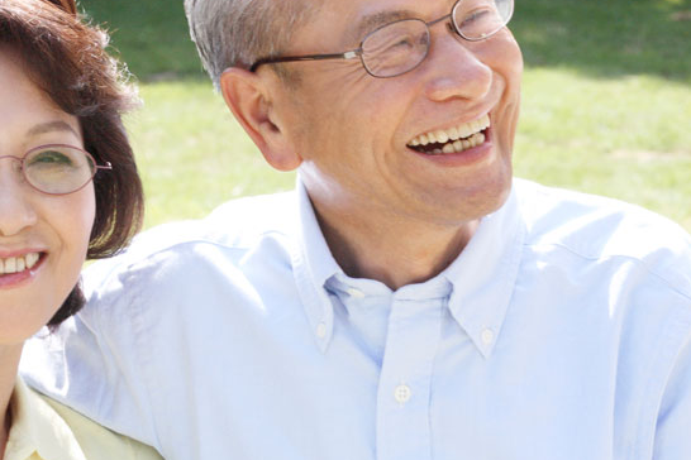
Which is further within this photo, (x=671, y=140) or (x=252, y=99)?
(x=671, y=140)

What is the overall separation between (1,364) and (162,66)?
7.30 metres

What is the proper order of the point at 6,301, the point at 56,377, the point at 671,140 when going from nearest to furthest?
1. the point at 6,301
2. the point at 56,377
3. the point at 671,140

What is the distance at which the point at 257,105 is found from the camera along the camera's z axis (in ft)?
8.23

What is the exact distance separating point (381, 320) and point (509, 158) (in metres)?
0.33

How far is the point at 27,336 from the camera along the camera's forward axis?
2123 millimetres

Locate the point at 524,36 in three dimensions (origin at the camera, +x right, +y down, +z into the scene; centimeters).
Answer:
(128, -139, 1018)

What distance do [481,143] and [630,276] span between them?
0.32m

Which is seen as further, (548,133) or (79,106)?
(548,133)

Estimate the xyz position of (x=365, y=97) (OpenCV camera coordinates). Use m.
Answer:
(0.03, -0.22, 2.32)

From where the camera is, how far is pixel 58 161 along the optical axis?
2146 millimetres

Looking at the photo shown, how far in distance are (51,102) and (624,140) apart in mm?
5756

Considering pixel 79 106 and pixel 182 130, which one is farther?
pixel 182 130

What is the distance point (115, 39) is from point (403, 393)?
832 cm

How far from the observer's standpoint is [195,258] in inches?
96.4

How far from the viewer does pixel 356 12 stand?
2311 millimetres

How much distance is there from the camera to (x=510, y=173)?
2268mm

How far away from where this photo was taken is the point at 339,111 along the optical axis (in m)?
2.35

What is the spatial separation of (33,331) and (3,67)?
40 centimetres

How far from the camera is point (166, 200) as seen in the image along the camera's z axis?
637 centimetres

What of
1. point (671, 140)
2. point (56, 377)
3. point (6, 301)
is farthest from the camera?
point (671, 140)

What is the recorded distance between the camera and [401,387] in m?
2.20

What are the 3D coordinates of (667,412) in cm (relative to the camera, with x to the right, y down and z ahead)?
(48, 27, 213)
